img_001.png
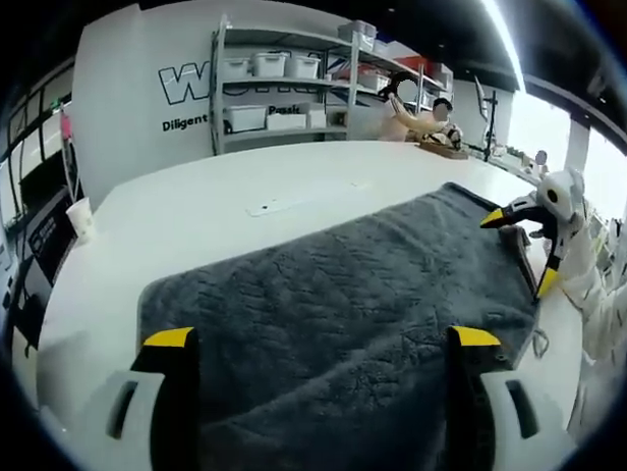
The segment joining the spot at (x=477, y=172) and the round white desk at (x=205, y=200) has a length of 45.5 in.
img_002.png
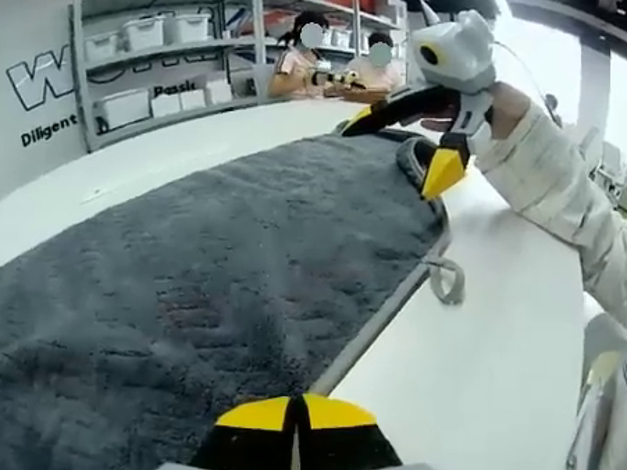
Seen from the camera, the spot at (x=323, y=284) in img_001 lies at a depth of 8.9 in.
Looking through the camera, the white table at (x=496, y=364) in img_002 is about 5.1 in away.
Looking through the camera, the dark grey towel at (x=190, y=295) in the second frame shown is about 6.9 in away.
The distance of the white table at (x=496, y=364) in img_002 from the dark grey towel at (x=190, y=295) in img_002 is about 7.6 in.
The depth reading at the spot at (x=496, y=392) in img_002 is 4.5 in.
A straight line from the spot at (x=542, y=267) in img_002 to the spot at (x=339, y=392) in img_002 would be 8.7 in long.
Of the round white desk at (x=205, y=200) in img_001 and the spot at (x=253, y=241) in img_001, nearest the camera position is the spot at (x=253, y=241) in img_001.
